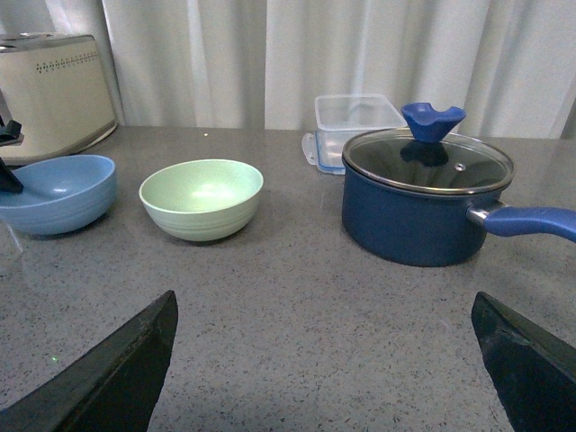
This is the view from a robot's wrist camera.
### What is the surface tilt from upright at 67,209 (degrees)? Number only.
15

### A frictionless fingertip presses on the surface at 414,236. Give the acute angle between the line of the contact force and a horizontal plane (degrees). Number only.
5

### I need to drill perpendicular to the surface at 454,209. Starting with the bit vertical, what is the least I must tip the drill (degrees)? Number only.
87

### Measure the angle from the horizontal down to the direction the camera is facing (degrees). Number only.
30

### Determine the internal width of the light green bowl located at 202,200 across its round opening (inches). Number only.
5

